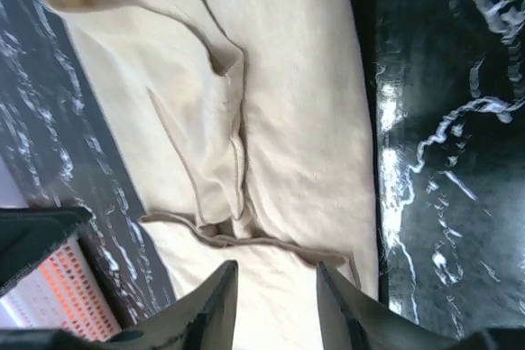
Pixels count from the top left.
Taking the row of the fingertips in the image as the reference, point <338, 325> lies below it.
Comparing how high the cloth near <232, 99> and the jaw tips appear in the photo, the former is higher.
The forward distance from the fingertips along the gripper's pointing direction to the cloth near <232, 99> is 4 in.
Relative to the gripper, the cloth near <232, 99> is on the left.
